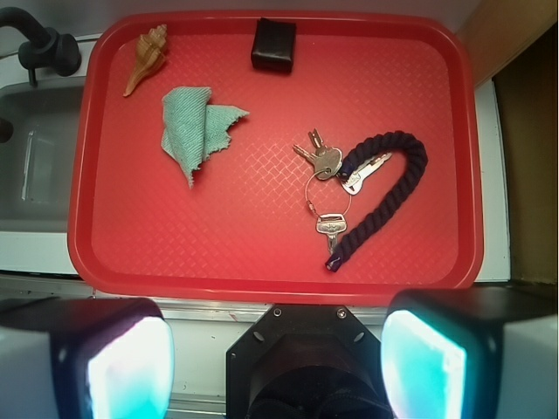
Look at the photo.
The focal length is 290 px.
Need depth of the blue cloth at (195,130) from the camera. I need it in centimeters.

roughly 27.8 cm

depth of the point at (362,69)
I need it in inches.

roughly 12.0 in

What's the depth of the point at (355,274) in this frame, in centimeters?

roughly 28.4 cm

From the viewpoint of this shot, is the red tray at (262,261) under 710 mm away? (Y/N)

Y

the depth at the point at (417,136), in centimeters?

roughly 29.5 cm

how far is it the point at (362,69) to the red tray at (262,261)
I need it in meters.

roughly 0.231 m

